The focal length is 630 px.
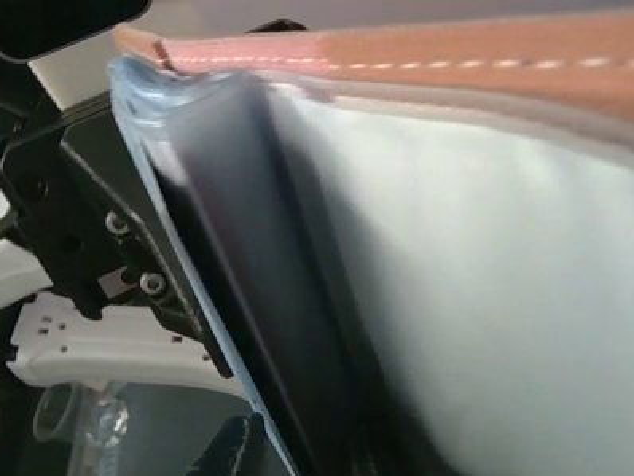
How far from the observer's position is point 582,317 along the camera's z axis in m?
0.05

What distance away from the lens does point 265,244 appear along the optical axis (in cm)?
7.4

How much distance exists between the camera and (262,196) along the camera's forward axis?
71 millimetres

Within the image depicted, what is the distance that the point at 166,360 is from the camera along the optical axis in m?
0.45

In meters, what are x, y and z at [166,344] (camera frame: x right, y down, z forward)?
(-0.110, 0.078, 0.457)

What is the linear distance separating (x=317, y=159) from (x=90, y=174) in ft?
0.33

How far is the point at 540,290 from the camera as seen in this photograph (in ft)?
0.18

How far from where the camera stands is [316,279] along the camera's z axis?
8.1 centimetres

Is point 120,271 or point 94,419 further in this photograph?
point 94,419

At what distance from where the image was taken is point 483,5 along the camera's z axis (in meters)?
0.61

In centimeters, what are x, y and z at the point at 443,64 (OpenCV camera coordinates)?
(1.0, -1.4, 5.1)

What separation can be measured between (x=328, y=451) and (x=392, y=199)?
4.6cm

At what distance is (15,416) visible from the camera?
308.8cm

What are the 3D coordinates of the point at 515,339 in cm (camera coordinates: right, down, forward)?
(1.9, 1.0, 6.1)

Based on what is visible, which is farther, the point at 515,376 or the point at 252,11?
the point at 252,11

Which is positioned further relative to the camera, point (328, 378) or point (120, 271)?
point (120, 271)

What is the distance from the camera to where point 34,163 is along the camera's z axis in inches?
6.52

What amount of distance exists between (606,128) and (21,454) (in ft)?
10.71

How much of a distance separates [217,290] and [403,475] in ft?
0.10

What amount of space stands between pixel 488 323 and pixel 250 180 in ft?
0.10

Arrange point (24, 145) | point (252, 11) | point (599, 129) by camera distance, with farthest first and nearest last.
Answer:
point (252, 11) > point (24, 145) > point (599, 129)

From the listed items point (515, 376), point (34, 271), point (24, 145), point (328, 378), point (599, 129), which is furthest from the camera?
point (34, 271)

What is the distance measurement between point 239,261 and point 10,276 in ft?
1.07
